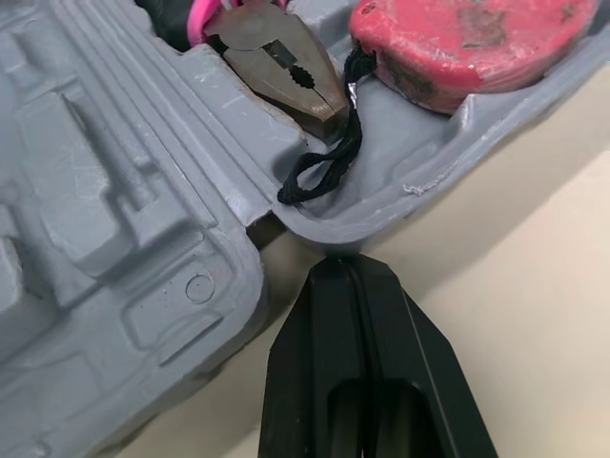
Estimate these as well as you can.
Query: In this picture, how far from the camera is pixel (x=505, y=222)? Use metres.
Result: I'd say 0.099 metres.
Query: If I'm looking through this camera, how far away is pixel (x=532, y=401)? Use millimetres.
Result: About 83 millimetres.
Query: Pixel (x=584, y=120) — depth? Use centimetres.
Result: I'd estimate 10.8 centimetres.
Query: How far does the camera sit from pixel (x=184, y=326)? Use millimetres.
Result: The depth is 82 millimetres.
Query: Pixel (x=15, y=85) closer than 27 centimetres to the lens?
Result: Yep.
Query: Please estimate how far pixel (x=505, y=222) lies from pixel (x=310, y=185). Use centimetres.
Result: Looks like 5.3 centimetres.
